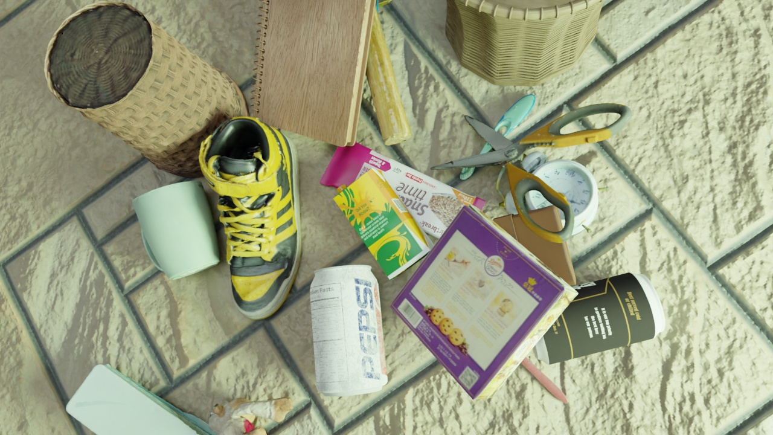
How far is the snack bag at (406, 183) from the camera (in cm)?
67.3
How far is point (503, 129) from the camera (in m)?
0.657
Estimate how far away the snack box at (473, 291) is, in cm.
58.1
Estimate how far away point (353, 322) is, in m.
0.582
